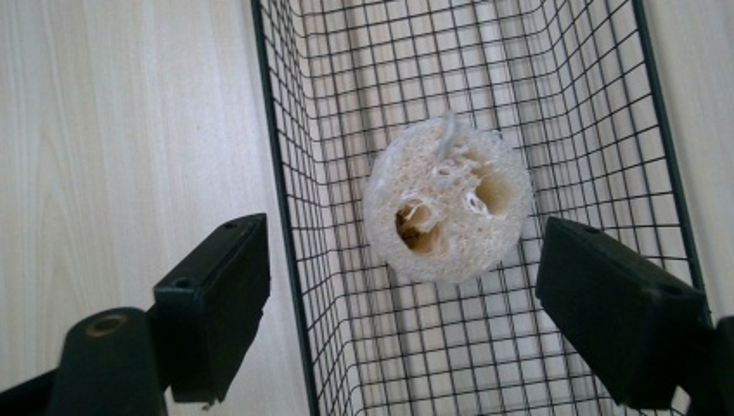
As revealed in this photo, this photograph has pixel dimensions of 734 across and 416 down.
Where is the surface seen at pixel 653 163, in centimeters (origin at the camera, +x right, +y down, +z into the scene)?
(16.2, -2.5, 21.1)

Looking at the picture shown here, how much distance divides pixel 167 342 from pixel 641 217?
238 mm

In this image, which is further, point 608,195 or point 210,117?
point 210,117

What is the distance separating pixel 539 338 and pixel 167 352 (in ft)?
0.660

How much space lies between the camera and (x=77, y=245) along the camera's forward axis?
23.3cm

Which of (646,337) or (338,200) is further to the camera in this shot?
(338,200)

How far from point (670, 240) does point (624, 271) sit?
7.28 inches

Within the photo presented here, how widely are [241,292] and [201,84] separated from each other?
197 millimetres

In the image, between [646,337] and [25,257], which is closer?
[646,337]

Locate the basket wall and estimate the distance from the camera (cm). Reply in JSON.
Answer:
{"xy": [286, 215], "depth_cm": 14.2}

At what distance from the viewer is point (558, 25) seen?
219 millimetres

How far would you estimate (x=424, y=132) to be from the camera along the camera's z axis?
5.15 inches

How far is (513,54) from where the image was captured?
0.722ft

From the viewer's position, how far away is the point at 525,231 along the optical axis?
8.40 inches

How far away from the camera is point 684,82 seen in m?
0.212

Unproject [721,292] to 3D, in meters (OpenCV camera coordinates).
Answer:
(0.193, 0.046, 0.203)

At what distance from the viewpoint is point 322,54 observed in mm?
229

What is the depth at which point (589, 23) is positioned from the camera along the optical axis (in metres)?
0.217
